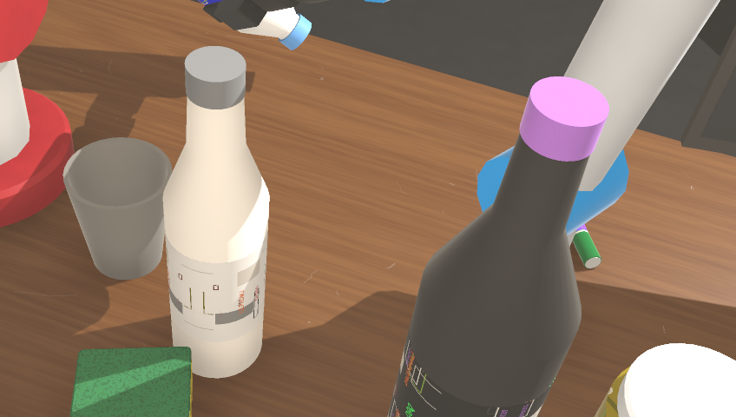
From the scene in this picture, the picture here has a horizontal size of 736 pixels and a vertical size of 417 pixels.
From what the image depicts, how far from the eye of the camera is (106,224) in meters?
0.572

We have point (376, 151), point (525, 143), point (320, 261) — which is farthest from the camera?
point (376, 151)

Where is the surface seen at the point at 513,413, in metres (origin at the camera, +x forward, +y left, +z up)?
(0.415, -0.069, -0.097)

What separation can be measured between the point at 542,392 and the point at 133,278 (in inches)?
12.93

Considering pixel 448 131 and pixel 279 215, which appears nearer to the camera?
pixel 279 215

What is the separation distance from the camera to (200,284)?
509 mm

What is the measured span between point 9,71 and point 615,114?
16.15 inches

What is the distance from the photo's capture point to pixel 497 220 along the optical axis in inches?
14.37

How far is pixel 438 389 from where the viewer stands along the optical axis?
414 mm

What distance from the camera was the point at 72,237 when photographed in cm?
64.6

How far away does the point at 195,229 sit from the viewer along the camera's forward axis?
0.478m

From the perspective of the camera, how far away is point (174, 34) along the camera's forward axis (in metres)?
0.839

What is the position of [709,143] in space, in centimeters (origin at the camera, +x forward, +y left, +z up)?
(61.2, -23.9, 4.5)

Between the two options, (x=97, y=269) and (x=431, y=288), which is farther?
(x=97, y=269)

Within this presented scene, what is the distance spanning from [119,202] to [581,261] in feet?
1.162

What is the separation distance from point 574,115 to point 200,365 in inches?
13.19

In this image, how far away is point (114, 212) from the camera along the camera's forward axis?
561mm
